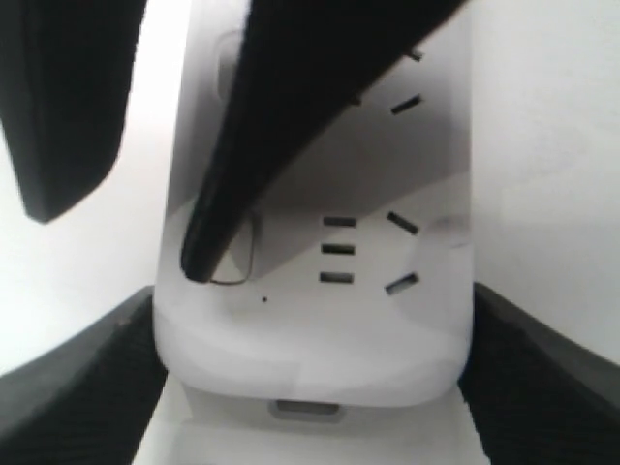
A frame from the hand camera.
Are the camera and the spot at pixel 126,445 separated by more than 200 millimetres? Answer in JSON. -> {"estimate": false}
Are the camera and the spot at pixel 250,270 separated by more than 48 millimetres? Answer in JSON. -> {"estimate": true}
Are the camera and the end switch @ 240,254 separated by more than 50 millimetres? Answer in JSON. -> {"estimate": true}
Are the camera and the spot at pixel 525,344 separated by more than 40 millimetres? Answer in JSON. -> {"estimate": true}
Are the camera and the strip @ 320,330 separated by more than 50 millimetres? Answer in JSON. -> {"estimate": true}
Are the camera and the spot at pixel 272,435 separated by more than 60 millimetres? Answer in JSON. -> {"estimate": true}
